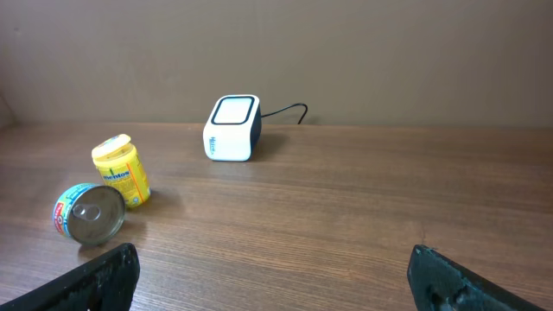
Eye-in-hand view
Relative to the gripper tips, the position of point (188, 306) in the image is lower.
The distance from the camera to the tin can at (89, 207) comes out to 34cm.
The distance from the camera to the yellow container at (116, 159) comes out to 38cm.
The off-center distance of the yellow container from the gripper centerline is 22cm to the left.
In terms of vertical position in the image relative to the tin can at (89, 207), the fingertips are further down.
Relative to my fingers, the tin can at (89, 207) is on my left.
